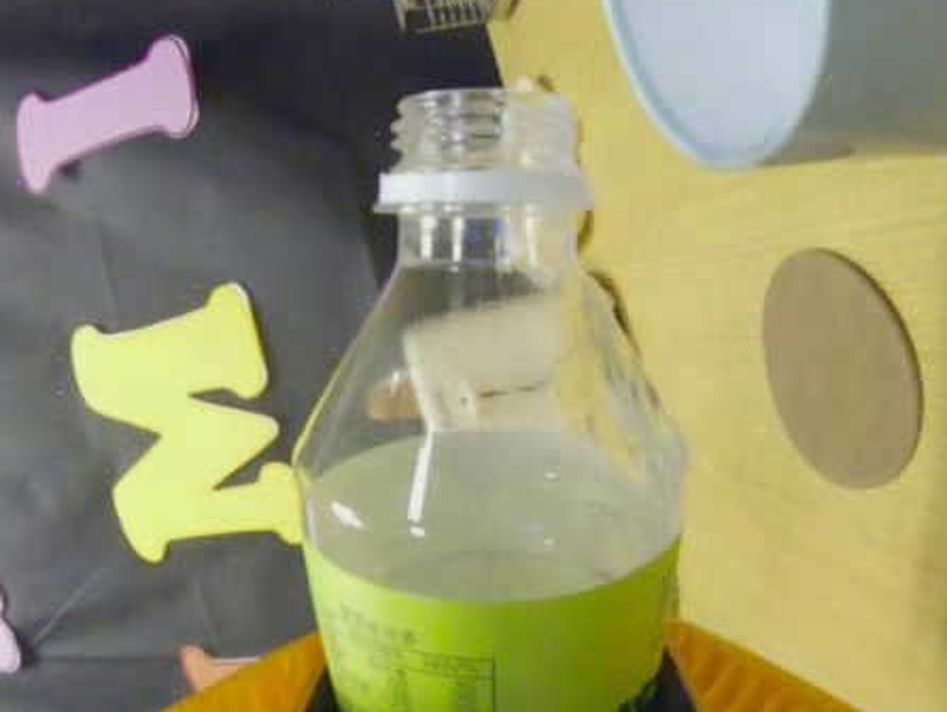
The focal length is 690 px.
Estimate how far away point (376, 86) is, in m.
0.756
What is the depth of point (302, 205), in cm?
77.8
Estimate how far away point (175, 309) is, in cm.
79.8
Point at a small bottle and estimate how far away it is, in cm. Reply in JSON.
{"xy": [491, 449], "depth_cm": 8.9}
